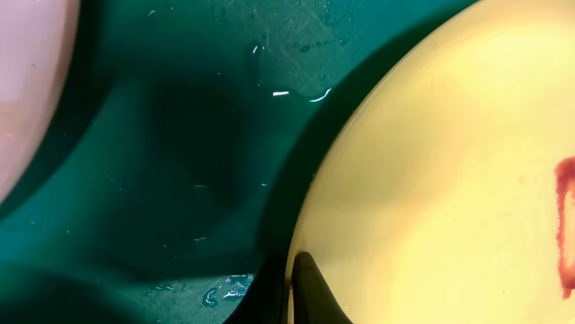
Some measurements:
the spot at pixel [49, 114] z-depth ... 7.4 cm
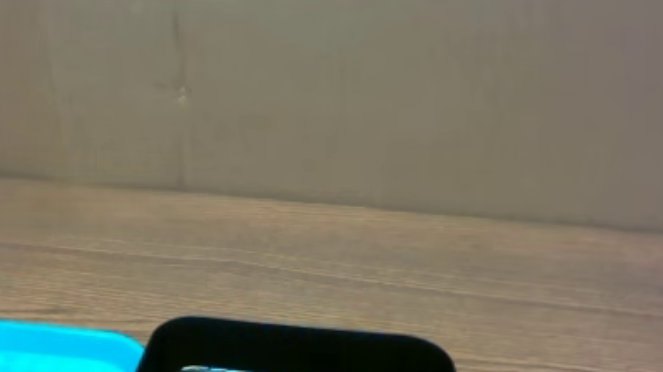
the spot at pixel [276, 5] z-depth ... 55.2 cm
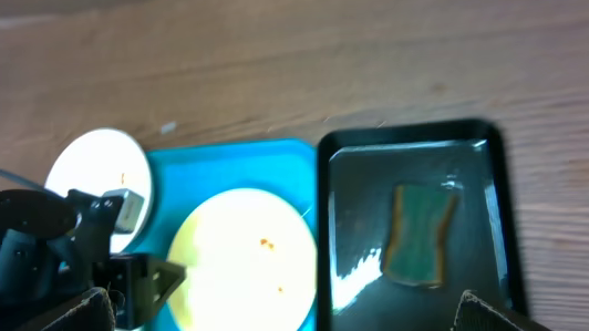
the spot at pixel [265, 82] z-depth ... 49.9 cm
